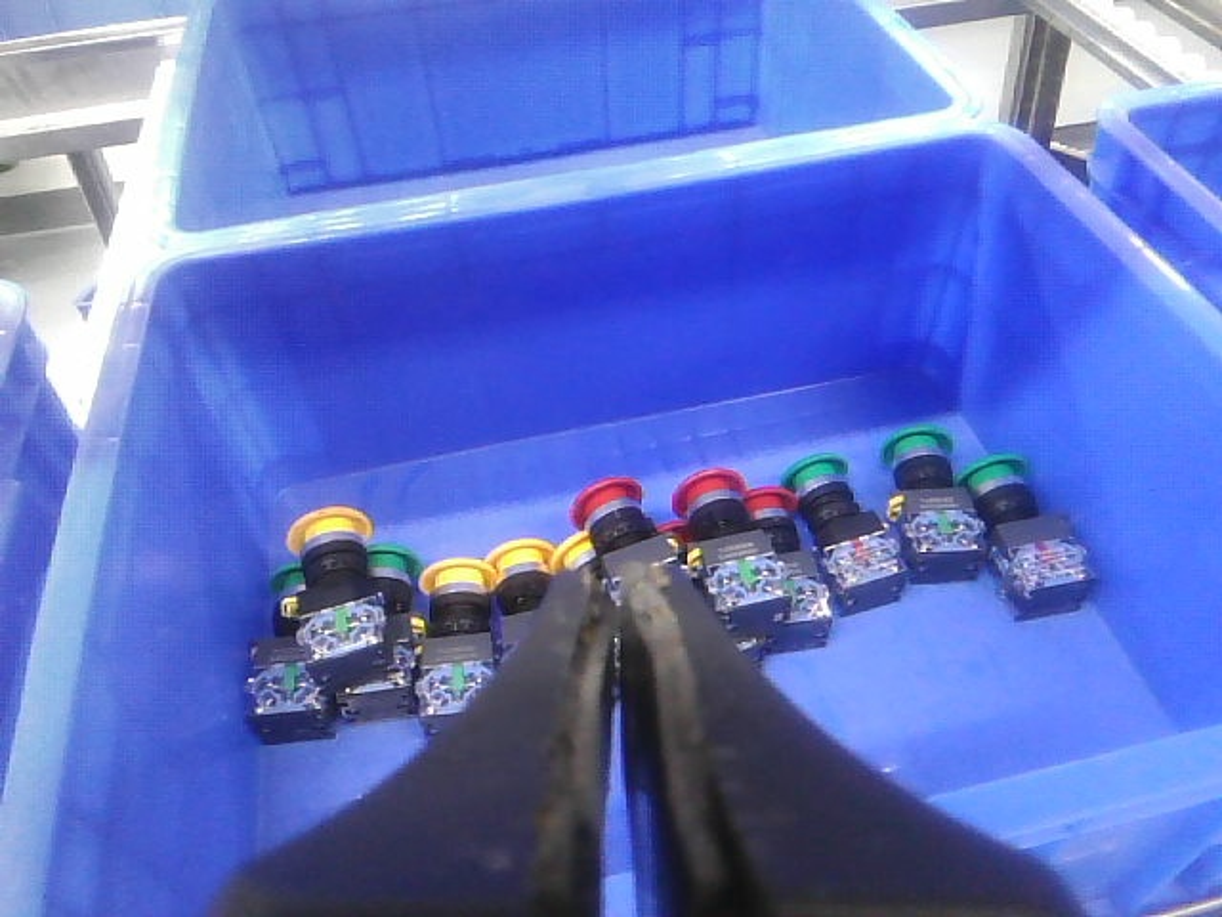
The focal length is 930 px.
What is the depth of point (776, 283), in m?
0.500
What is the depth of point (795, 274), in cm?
49.9
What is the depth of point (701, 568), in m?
0.419
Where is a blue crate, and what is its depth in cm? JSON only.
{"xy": [312, 106], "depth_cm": 70.6}
